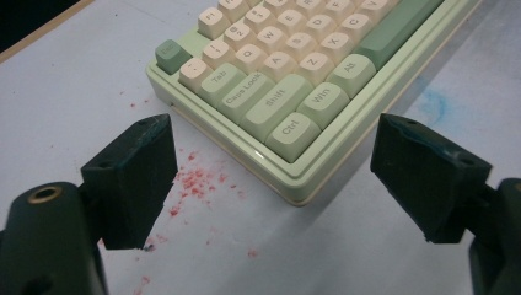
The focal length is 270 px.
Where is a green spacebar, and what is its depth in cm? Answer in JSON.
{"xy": [380, 44], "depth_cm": 14.0}
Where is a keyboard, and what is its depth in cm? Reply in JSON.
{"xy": [284, 73], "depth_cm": 14.9}
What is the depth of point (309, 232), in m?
0.127
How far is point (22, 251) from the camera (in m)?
0.052
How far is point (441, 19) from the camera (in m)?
0.150
